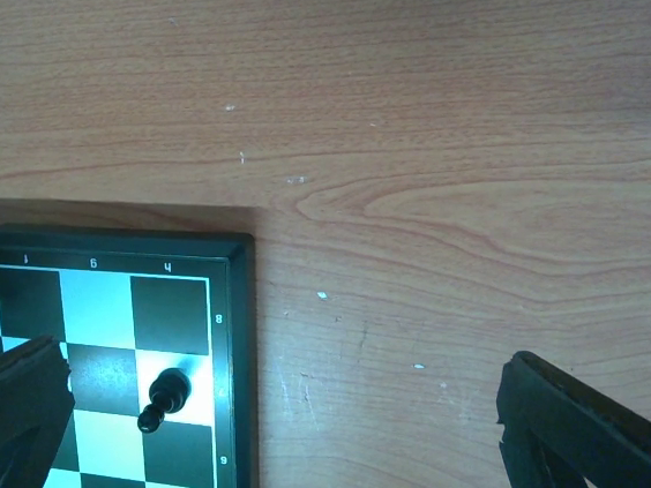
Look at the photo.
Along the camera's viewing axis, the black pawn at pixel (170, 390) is 7.1 inches out.
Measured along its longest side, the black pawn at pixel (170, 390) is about 1.0 inches.
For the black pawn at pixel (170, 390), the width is 0.5 inches.
